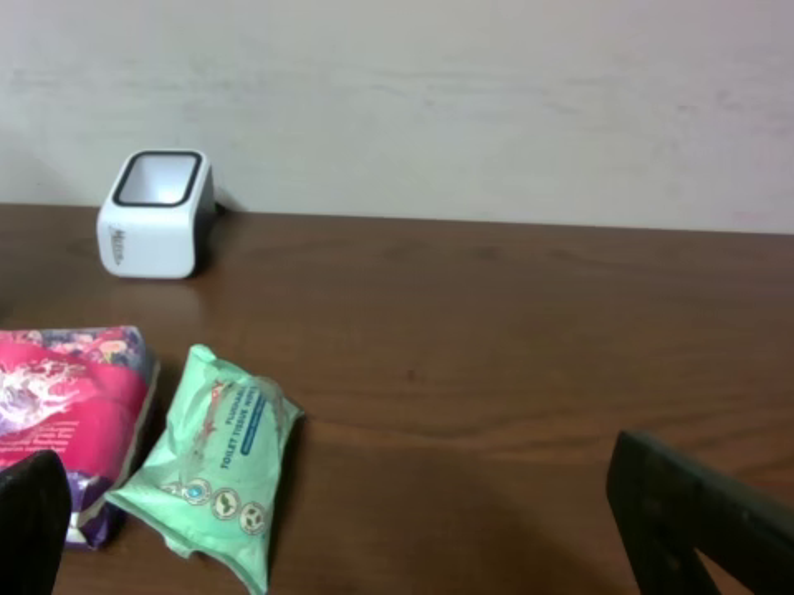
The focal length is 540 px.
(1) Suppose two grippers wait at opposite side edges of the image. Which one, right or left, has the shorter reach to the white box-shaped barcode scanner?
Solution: Left.
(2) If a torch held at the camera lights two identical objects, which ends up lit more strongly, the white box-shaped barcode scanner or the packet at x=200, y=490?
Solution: The packet.
